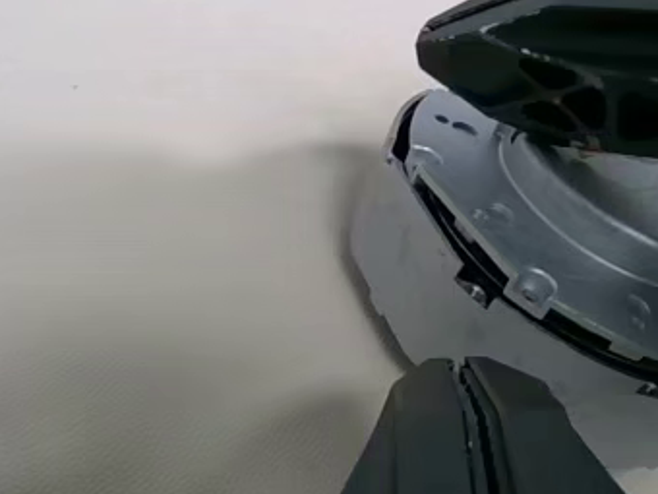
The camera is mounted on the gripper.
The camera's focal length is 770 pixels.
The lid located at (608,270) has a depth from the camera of 12.9 centimeters.
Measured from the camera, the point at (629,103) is 12.0 centimeters away.
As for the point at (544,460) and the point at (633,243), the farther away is the point at (633,243).
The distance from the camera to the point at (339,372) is 14.5 centimeters.
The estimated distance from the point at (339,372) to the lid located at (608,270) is 5.3 centimeters.
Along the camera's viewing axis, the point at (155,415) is 12.2 centimeters out.
